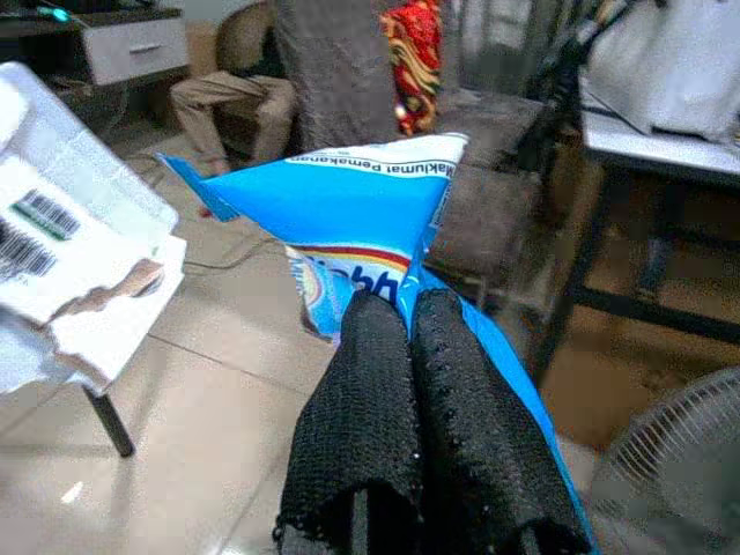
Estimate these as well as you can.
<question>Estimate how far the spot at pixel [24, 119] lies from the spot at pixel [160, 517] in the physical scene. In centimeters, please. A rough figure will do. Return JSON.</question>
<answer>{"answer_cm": 88}</answer>
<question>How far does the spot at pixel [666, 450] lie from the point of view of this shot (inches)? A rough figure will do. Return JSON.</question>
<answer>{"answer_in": 22}</answer>
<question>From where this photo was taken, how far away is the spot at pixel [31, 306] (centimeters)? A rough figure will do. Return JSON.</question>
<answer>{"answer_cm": 20}</answer>
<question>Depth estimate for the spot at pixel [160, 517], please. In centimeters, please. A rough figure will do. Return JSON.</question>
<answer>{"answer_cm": 87}</answer>
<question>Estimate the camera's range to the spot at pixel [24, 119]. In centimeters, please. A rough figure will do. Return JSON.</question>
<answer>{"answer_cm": 20}</answer>
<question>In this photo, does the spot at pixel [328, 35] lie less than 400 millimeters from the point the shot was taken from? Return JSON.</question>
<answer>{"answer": false}</answer>
